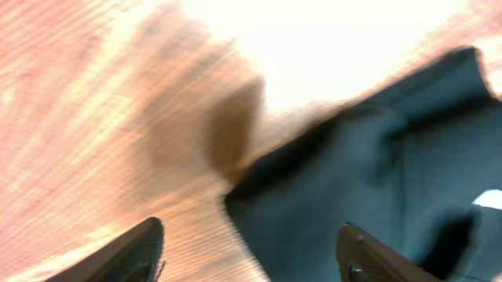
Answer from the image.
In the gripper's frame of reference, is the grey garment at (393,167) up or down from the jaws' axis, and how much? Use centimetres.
down 2.7 centimetres
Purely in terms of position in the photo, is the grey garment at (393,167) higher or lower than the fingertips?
higher
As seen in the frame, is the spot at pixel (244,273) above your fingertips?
no
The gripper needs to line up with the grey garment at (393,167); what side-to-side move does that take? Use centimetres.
right 10.5 centimetres
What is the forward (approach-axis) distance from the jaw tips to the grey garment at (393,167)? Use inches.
3.5 inches
